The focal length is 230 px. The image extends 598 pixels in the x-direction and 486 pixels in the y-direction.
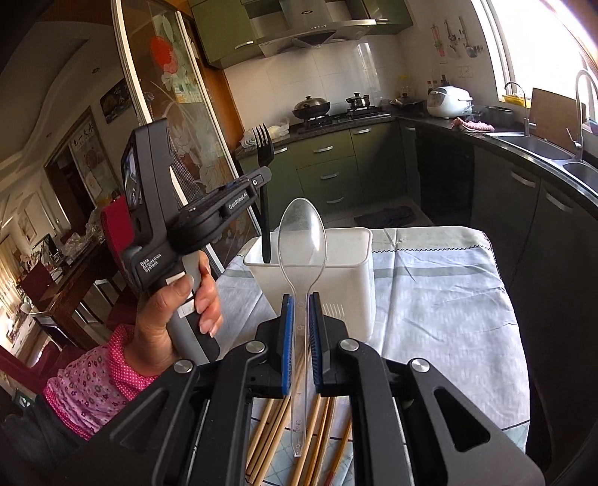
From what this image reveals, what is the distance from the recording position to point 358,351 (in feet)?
0.25

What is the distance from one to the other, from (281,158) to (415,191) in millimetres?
1061

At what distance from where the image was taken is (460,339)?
0.785 ft

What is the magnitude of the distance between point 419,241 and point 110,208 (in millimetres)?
1032

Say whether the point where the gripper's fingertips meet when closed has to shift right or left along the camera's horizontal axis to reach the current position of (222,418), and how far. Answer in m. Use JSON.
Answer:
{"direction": "left", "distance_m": 0.021}

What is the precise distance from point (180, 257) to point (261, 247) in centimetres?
15.1

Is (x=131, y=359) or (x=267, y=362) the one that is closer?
(x=267, y=362)

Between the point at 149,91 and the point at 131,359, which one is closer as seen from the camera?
the point at 131,359

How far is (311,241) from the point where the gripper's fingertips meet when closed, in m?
0.04

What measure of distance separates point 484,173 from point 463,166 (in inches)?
6.42

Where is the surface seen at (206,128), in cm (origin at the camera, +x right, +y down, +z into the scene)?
(-57.2, -74.8, 124.3)

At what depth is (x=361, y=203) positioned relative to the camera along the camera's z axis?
6.061 ft

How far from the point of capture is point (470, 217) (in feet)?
3.00

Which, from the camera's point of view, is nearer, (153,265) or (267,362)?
(267,362)

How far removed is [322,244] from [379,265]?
0.31 m

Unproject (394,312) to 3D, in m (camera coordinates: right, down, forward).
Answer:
(0.147, 0.099, 0.318)

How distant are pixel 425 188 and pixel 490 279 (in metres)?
1.30

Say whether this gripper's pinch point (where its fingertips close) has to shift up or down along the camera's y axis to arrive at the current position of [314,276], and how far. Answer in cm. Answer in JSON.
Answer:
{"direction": "up", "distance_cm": 1.9}

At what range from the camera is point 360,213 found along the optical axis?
1.90 meters

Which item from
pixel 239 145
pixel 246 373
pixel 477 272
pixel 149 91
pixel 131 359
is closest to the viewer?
pixel 246 373

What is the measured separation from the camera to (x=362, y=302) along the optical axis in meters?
0.24

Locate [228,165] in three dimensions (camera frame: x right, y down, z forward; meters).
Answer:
(-0.486, -0.576, 1.503)

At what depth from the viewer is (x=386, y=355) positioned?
0.27 meters

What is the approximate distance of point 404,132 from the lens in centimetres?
139.3

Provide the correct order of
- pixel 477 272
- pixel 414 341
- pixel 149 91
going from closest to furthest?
1. pixel 414 341
2. pixel 477 272
3. pixel 149 91

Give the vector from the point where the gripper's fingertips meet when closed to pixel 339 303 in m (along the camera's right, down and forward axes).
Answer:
(0.045, 0.027, 0.118)

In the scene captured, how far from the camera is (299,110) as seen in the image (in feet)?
5.21
